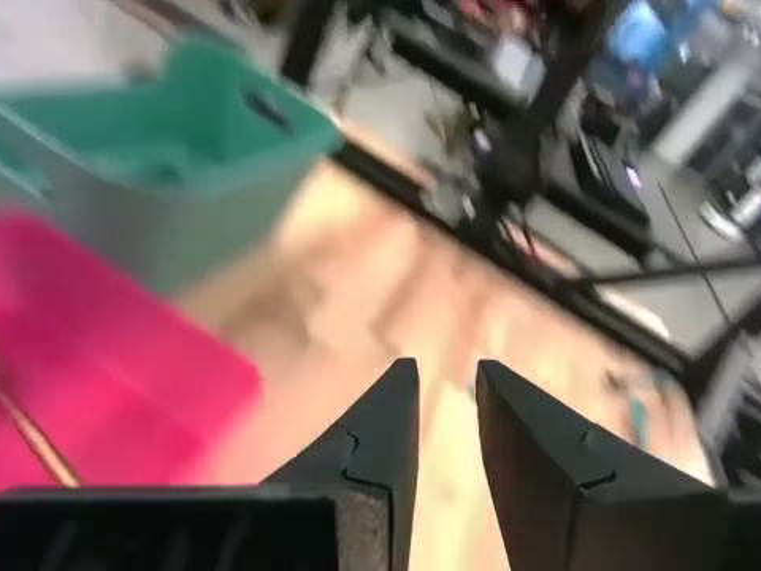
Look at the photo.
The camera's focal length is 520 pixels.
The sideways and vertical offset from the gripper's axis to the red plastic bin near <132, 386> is 17.8 cm left and 10.9 cm down.
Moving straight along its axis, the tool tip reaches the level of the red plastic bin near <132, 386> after 18.1 cm.
